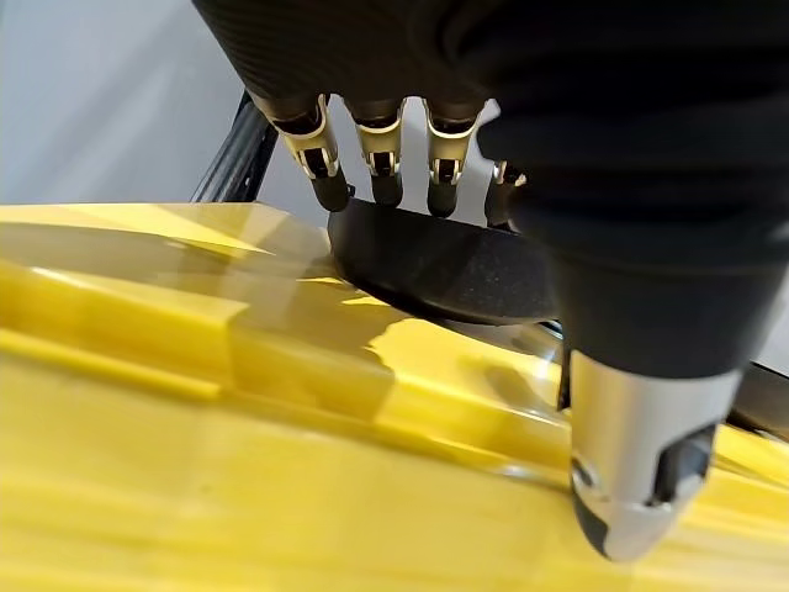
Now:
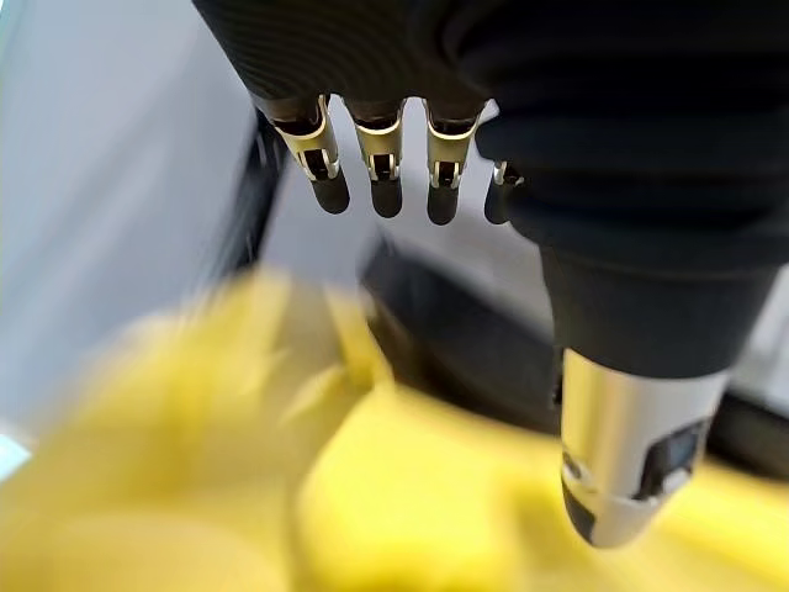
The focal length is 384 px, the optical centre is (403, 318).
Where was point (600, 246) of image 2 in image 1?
on the gripper
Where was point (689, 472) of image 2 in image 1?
on the gripper
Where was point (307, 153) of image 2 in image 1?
on the gripper
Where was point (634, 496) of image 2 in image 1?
on the gripper
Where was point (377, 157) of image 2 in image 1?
on the gripper
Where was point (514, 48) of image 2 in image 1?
on the gripper
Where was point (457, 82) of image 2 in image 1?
on the gripper
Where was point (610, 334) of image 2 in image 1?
on the gripper
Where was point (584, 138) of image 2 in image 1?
on the gripper
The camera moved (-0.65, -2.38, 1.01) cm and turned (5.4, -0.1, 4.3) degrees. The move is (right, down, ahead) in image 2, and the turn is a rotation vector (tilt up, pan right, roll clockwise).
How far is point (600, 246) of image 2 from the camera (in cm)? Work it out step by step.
In image 1: it moves with the camera, so can't triangulate
Estimated depth ~ 5.4 cm
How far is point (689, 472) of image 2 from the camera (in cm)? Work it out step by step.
In image 1: it moves with the camera, so can't triangulate
Estimated depth ~ 7.2 cm
